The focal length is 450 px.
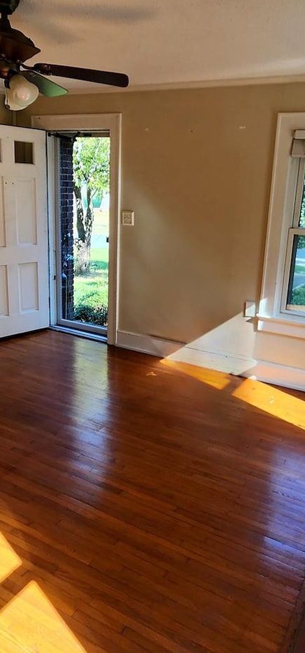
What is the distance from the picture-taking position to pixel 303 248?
363 cm

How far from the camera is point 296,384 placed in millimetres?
3835

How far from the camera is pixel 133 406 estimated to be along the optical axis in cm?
346

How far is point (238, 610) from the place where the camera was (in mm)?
1809

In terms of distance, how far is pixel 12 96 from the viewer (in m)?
2.41

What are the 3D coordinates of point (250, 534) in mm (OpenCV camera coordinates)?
(476, 1006, 2197)

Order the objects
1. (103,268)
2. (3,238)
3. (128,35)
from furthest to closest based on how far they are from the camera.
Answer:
(103,268)
(3,238)
(128,35)

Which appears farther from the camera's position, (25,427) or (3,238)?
(3,238)

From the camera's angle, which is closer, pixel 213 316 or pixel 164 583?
pixel 164 583

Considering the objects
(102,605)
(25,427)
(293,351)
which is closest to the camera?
(102,605)

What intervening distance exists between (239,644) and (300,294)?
269 cm

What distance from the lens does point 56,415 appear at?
3.28 meters

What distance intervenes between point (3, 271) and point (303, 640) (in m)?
3.96

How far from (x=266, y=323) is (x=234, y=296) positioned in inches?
14.4

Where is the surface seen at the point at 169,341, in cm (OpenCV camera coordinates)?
(17, 14, 441)

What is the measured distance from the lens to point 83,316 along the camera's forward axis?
569 centimetres

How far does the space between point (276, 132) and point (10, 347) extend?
3135mm

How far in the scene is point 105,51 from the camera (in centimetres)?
302

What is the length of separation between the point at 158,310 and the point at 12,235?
164 cm

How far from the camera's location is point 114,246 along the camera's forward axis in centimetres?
450

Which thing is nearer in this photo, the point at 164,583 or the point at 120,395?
the point at 164,583

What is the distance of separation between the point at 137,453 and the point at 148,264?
205 centimetres

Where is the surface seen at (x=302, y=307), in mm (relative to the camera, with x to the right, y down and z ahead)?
(1273, -166, 3761)
